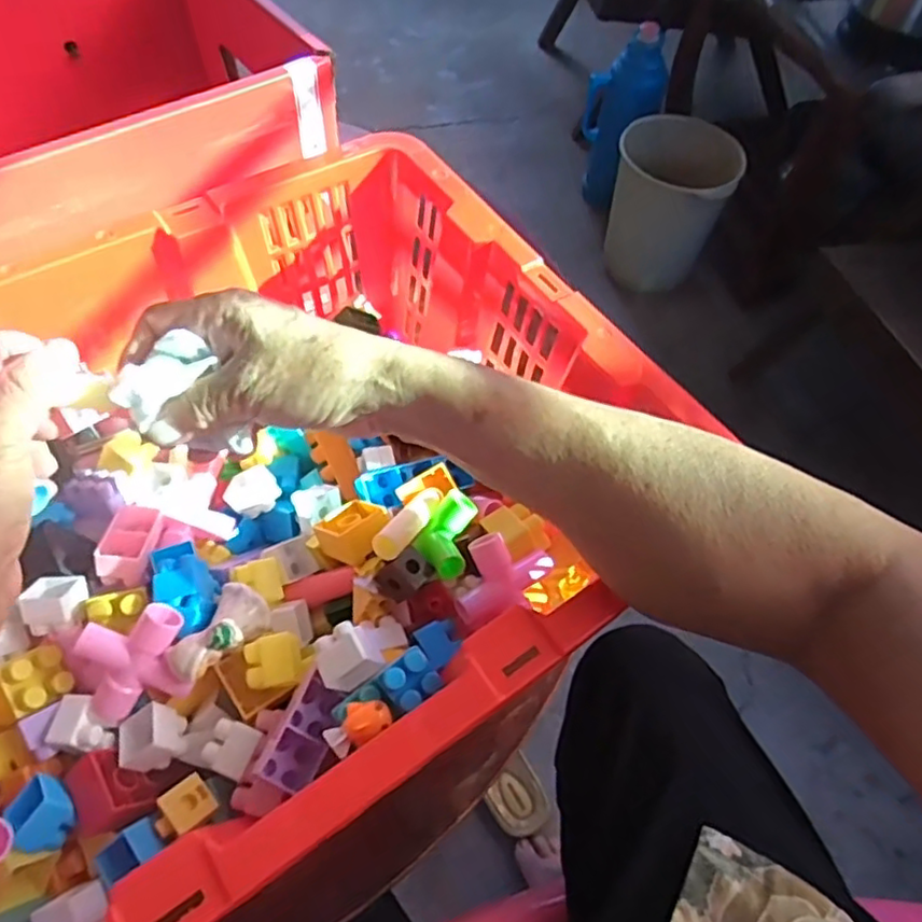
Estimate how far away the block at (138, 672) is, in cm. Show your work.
Edge pixels: (73, 669), (183, 619)
Real size ≈ 5.9 cm
Size in the image = √((183 − 73)² + (669 − 619)²) = 121 px
Focal length ≈ 690 px
Depth = focal length × real size / size in the image = 690 × 5.9 / 121 = 33.6 cm
